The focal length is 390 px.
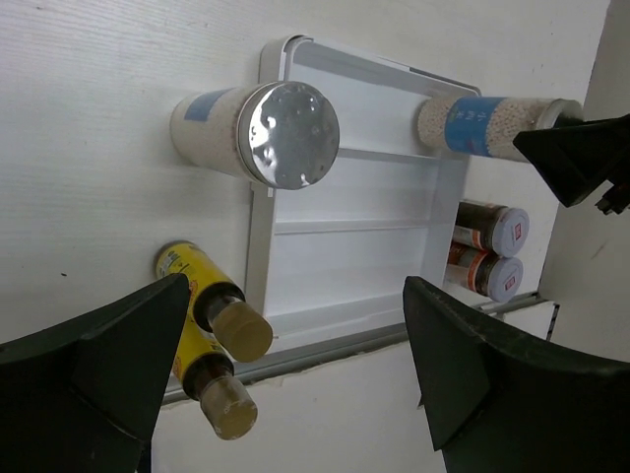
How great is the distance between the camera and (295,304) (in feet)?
1.386

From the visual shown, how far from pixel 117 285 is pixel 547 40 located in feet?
2.163

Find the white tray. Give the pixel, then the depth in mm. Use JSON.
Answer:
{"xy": [258, 246], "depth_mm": 360}

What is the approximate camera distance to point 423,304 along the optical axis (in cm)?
12.1

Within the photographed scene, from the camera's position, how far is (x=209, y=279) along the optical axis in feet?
0.860

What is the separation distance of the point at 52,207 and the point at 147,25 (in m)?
0.151

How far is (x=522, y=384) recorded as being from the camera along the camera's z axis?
65mm

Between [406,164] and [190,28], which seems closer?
[190,28]

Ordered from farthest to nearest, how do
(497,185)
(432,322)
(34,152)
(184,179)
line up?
(497,185) > (184,179) > (34,152) > (432,322)

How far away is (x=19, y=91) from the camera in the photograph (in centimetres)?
25.3

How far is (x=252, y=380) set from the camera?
42.5 cm

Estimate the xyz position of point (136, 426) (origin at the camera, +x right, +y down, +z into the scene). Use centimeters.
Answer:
(-4.8, 5.2, 10.7)

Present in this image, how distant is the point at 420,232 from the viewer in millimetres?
509

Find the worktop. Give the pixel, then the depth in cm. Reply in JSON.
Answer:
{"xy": [98, 99], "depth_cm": 27.8}

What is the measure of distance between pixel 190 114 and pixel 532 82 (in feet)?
1.757

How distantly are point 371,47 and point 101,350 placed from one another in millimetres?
399

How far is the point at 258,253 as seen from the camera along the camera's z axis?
360 millimetres

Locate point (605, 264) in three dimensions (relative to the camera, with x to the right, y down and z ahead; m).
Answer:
(0.577, 0.047, 0.738)

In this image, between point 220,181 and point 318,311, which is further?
point 318,311
